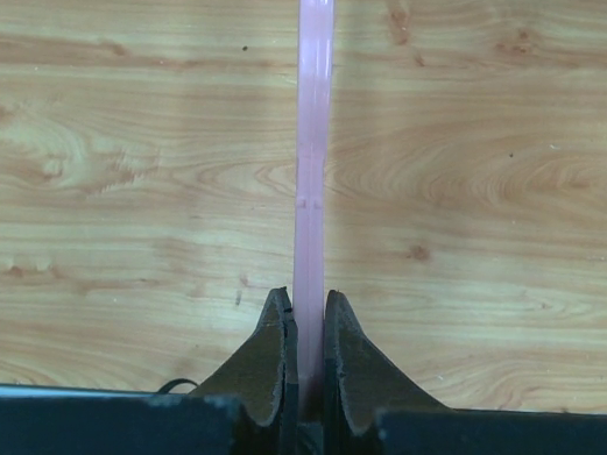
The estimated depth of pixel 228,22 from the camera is 378 mm.
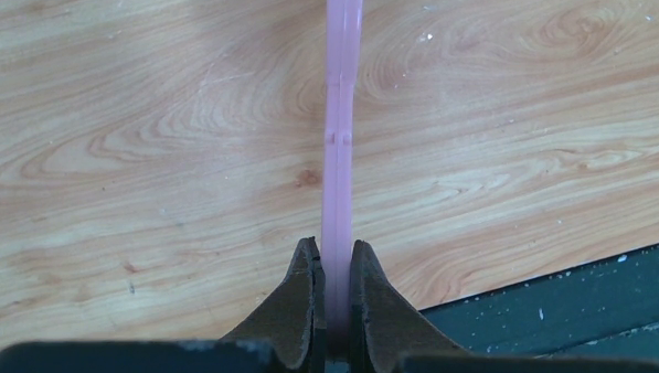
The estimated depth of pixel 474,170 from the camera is 314 mm.
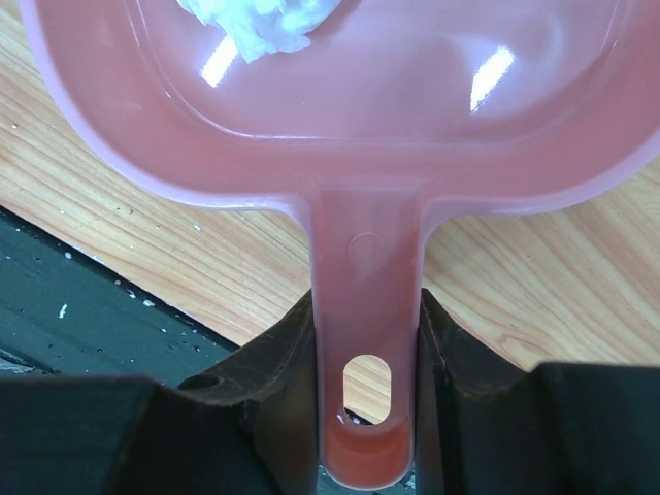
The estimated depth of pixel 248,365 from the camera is 86 mm.
